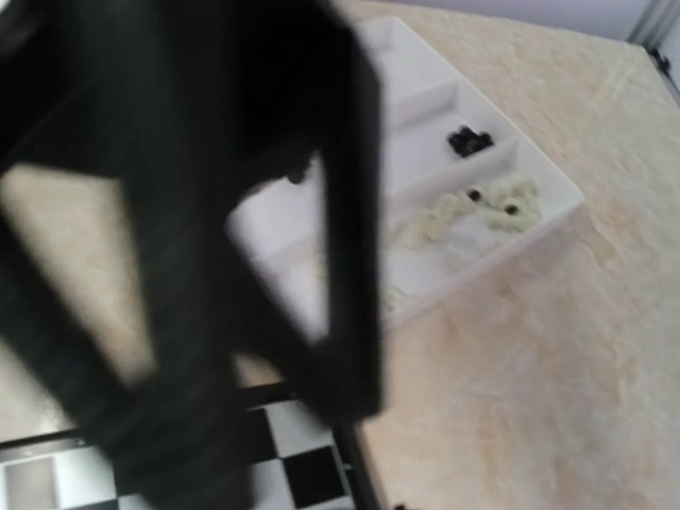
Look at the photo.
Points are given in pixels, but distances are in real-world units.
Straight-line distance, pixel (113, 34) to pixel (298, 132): 68 mm.
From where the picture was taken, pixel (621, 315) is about 404 mm away.
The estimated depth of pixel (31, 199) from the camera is 388 mm.
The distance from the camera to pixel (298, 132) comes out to 114 mm.
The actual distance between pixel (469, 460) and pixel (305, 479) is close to 108 mm.
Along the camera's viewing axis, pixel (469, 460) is 329 mm out.
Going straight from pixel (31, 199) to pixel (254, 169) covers 348 mm.
